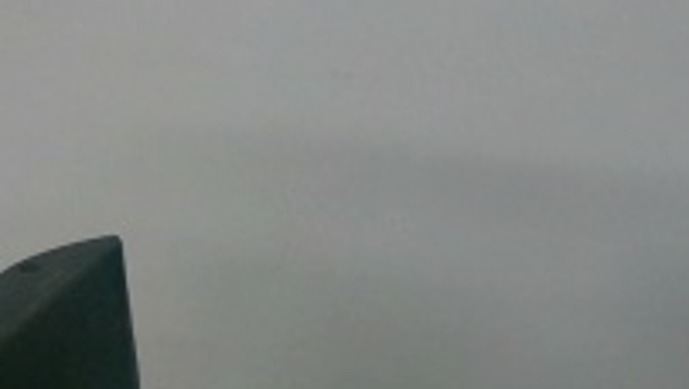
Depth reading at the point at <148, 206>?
159 millimeters
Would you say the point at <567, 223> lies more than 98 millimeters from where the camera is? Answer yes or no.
yes
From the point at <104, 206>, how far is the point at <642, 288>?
110 millimeters
